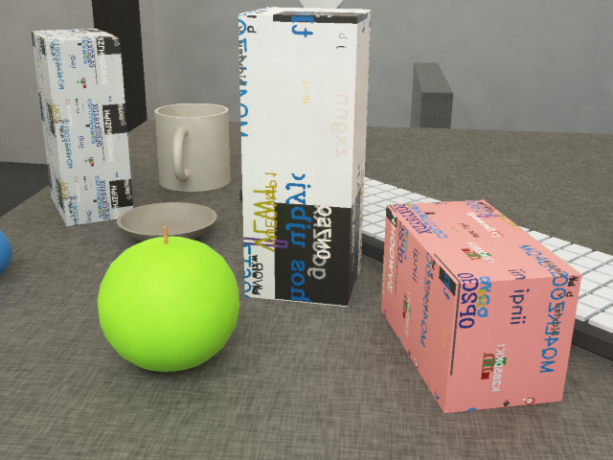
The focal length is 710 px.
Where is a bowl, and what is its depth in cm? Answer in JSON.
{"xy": [169, 217], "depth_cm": 65.1}
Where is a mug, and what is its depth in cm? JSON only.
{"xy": [194, 147], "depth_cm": 73.0}
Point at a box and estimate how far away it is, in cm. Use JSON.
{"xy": [303, 150], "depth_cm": 46.6}
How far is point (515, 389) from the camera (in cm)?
38.6
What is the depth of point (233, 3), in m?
3.449
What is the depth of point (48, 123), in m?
0.650
